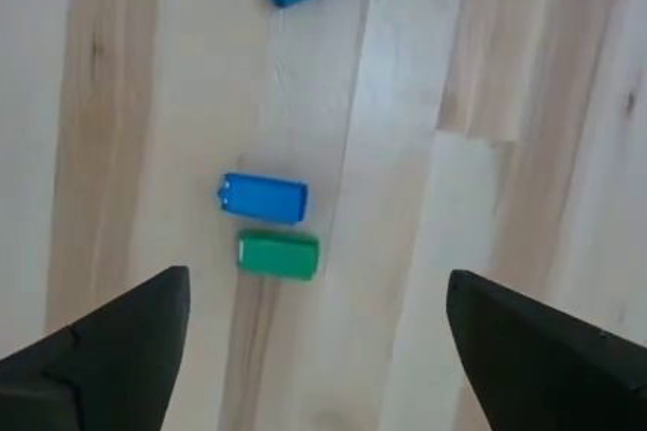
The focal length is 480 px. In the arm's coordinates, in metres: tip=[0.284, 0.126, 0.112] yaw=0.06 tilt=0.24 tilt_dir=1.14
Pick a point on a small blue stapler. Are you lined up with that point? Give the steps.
Small blue stapler: pixel (263, 197)
Where the gripper would land: (272, 211)
Offset right in the image ≈ -0.004 m
Offset up in the image ≈ 0.006 m
Image right, in the arm's axes = (cos(yaw), sin(yaw)) = (cos(0.06), sin(0.06)) = (0.998, 0.060)
Image up, in the arm's axes = (-sin(yaw), cos(yaw)) = (-0.060, 0.998)
Move = offset right * image right + offset up * image up = -0.004 * (0.998, 0.060) + 0.006 * (-0.060, 0.998) = (-0.004, 0.006) m
Target = tip + move = (0.284, 0.126) + (-0.004, 0.006) = (0.280, 0.132) m
Distance to move = sqrt((-0.004)^2 + 0.006^2) = 0.007 m
Lined up (within 0.02 m)? 0.007 < 0.02, so yes
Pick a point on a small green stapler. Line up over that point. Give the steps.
Small green stapler: pixel (278, 254)
Where the gripper would land: (272, 211)
Offset right in the image ≈ 0.003 m
Offset up in the image ≈ -0.019 m
Image right, in the arm's axes = (cos(yaw), sin(yaw)) = (cos(0.06), sin(0.06)) = (0.998, 0.060)
Image up, in the arm's axes = (-sin(yaw), cos(yaw)) = (-0.060, 0.998)
Move = offset right * image right + offset up * image up = 0.003 * (0.998, 0.060) + (-0.019) * (-0.060, 0.998) = (0.004, -0.019) m
Target = tip + move = (0.284, 0.126) + (0.004, -0.019) = (0.288, 0.107) m
Distance to move = sqrt(0.004^2 + (-0.019)^2) = 0.019 m
Lined up before moving (within 0.02 m)? 0.019 < 0.02, so yes
